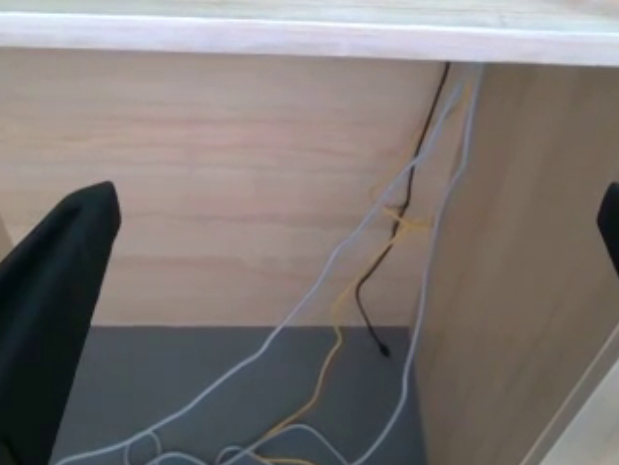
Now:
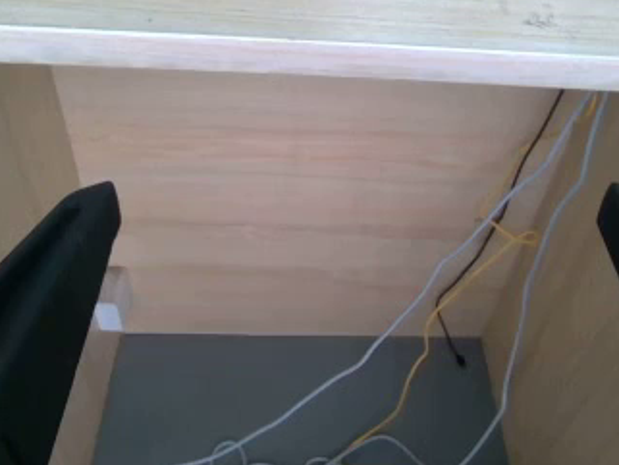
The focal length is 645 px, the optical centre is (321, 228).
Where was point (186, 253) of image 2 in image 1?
hidden
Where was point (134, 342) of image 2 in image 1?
hidden
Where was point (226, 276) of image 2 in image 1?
[142, 267]
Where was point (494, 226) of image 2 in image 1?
[401, 214]
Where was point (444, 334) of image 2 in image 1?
[365, 324]
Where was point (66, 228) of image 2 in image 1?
on the gripper
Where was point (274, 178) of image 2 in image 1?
[174, 167]
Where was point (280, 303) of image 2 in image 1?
[200, 294]
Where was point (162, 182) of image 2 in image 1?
[63, 172]
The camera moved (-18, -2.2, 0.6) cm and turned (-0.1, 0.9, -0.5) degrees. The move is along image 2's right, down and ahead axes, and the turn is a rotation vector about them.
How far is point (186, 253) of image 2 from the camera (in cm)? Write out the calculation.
Match in image 1: hidden, so can't triangulate
Estimated depth ≈ 115.6 cm
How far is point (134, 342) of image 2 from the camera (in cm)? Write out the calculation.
Match in image 1: hidden, so can't triangulate
Estimated depth ≈ 131.1 cm
